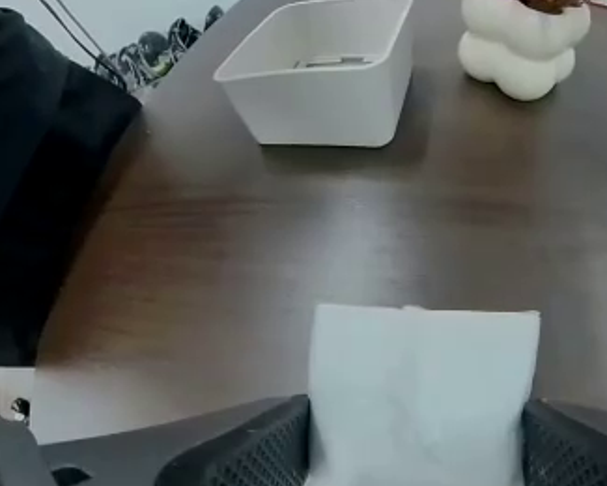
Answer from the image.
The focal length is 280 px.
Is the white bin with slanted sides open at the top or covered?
It is open at the top.
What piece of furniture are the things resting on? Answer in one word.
Table
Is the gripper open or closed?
The gripper is open, with its fingers spread apart on either side of a white object.
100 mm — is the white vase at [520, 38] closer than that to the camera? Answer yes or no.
no
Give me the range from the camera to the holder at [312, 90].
193 mm
